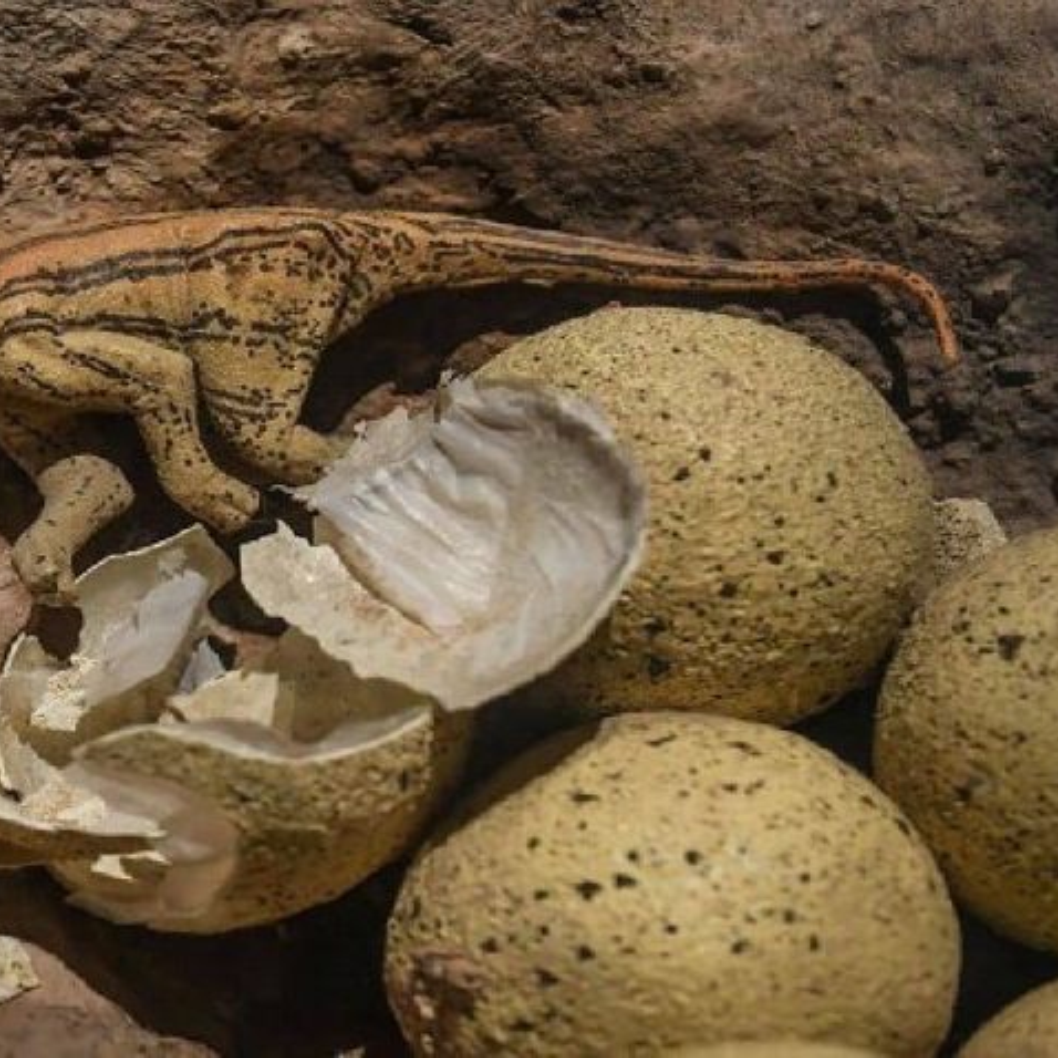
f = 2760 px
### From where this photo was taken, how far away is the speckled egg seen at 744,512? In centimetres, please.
about 70.5 cm

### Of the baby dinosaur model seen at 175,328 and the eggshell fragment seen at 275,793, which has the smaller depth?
the eggshell fragment

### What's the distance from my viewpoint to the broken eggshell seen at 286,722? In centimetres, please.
about 73.4 cm

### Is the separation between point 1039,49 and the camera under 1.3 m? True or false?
true

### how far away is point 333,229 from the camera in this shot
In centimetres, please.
about 81.5 cm

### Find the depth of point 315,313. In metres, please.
about 0.812 m

